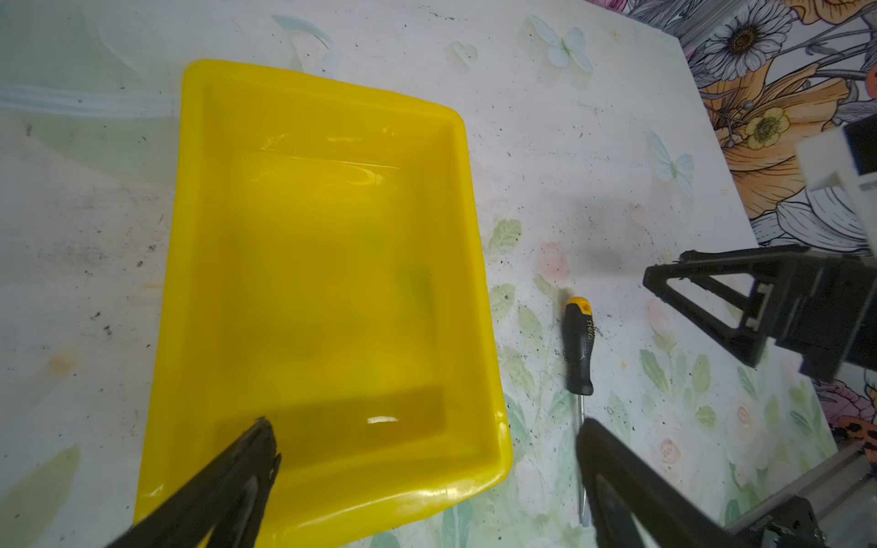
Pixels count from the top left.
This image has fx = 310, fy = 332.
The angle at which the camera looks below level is 63°.
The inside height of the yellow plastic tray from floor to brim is 7 cm.
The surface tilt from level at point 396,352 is 1°.
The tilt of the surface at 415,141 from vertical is 1°.
